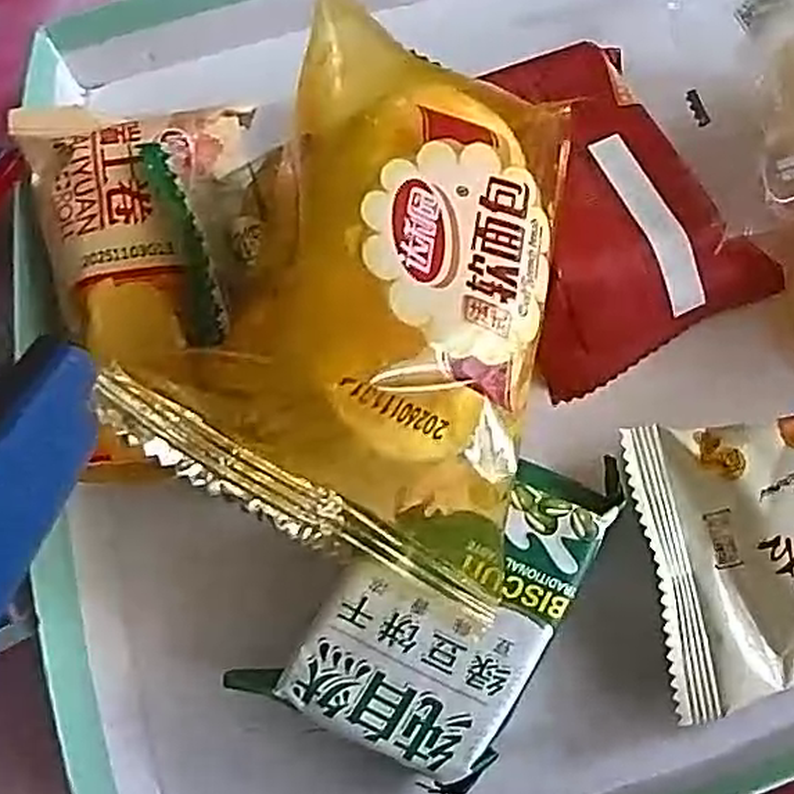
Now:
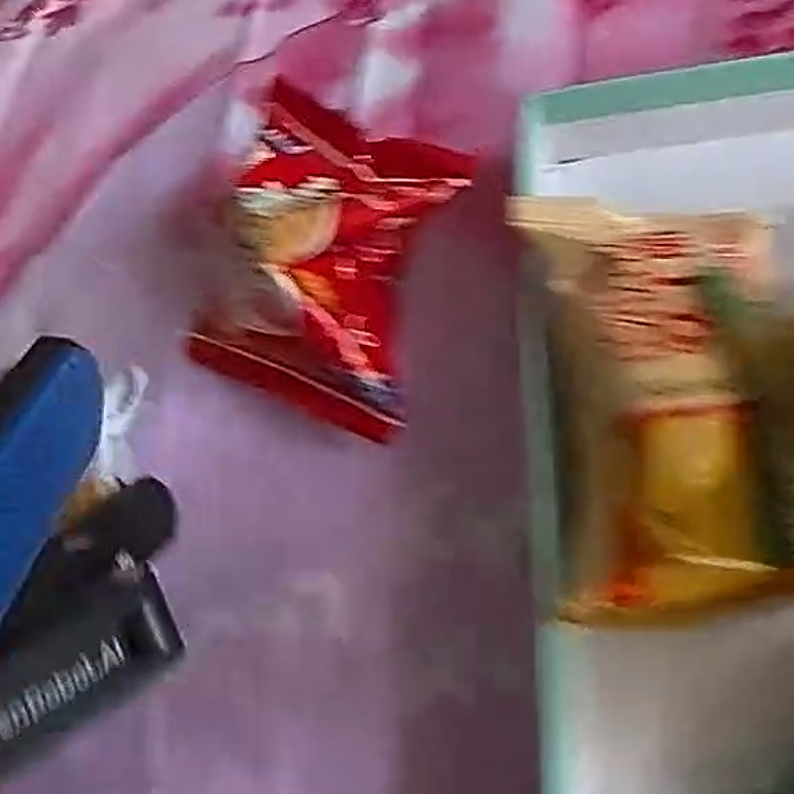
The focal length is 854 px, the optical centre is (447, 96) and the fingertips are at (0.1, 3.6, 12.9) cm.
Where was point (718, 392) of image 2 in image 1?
[146, 256]
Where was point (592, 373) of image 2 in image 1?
[56, 253]
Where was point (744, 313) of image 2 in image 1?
[182, 187]
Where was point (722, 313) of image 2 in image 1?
[155, 186]
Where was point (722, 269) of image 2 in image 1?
[163, 148]
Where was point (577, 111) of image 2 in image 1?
[84, 36]
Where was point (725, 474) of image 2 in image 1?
[150, 328]
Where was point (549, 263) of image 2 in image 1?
[30, 163]
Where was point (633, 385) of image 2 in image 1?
[77, 257]
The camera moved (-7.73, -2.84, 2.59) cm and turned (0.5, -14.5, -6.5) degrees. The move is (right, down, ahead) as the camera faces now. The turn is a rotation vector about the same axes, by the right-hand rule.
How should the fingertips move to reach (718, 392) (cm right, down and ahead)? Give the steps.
Same point in image 1: (146, 256)
Lens distortion: too large to triangulate
Depth by eye ≈ 16.0 cm
Right of the camera ≈ 5.5 cm
Down from the camera ≈ 6.0 cm
Offset = (right, down, depth) - fingertips = (5.5, 6.0, 16.0) - (0.1, 3.6, 12.9) = (5.4, 2.4, 3.1) cm
Between the fingers? no
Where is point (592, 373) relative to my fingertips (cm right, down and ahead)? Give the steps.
Same point in image 1: (56, 253)
Lens distortion: too large to triangulate
Depth by eye ≈ 17.2 cm
Right of the camera ≈ 3.1 cm
Down from the camera ≈ 5.9 cm
Offset = (right, down, depth) - fingertips = (3.1, 5.9, 17.2) - (0.1, 3.6, 12.9) = (3.0, 2.3, 4.3) cm
Between the fingers? no
